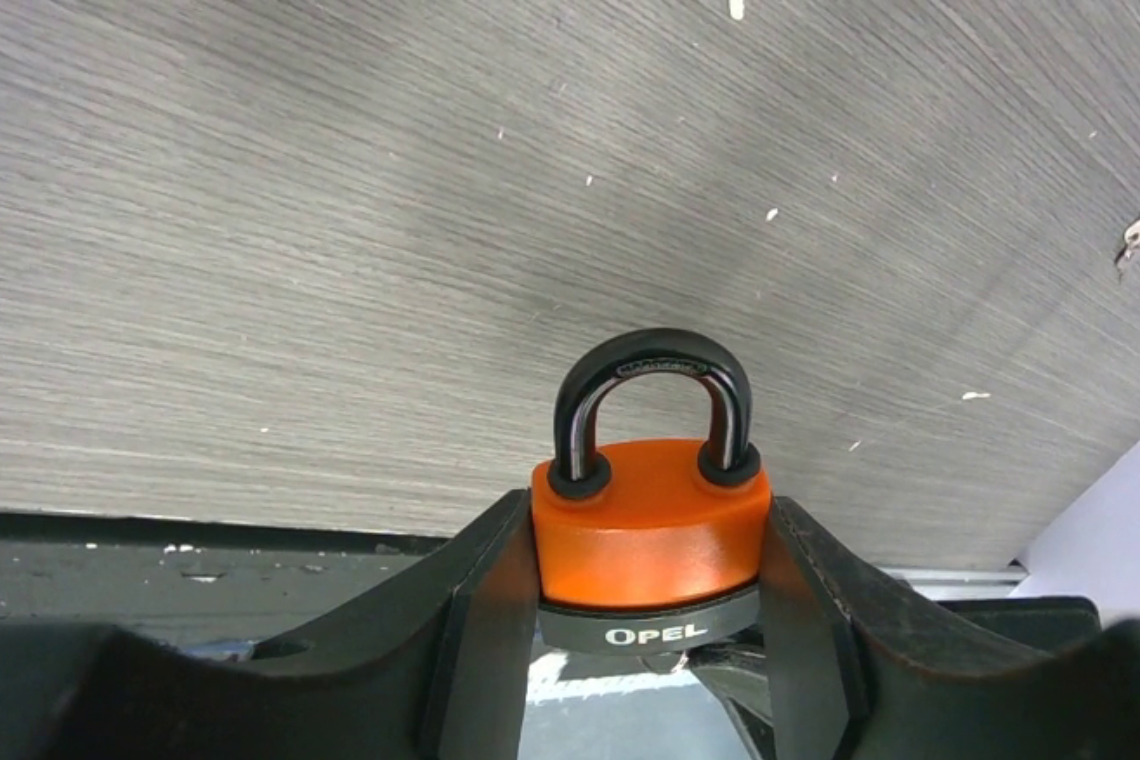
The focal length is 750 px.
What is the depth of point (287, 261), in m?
0.224
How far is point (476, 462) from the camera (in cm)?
31.3
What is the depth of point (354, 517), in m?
0.304
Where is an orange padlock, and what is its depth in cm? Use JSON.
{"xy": [649, 507], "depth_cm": 13.1}
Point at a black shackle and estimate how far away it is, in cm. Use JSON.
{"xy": [649, 351], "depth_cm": 11.2}
